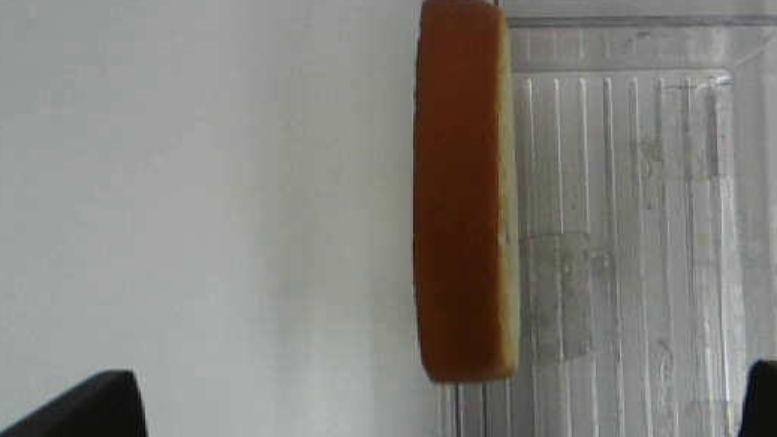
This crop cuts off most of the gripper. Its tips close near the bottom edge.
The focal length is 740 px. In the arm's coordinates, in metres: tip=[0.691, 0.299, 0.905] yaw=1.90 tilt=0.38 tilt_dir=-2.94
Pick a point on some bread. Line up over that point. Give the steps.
Bread: at (464, 160)
Going straight down, the gripper lands at: (427, 364)
Gap right in the image: about 0.007 m
Gap up in the image: about 0.046 m
Image right, in the arm's axes = (cos(yaw), sin(yaw)) = (cos(1.90), sin(1.90)) = (-0.323, 0.946)
Image up, in the arm's axes = (-sin(yaw), cos(yaw)) = (-0.946, -0.323)
Move = gap right * image right + gap up * image up = 0.007 * (-0.323, 0.946) + 0.046 * (-0.946, -0.323) = (-0.046, -0.008) m
Target = tip + move = (0.691, 0.299) + (-0.046, -0.008) = (0.645, 0.291) m
Length of the move = sqrt((-0.046)^2 + (-0.008)^2) = 0.047 m
Lined up before moving (within 0.02 m)? 0.047 >= 0.02, so no
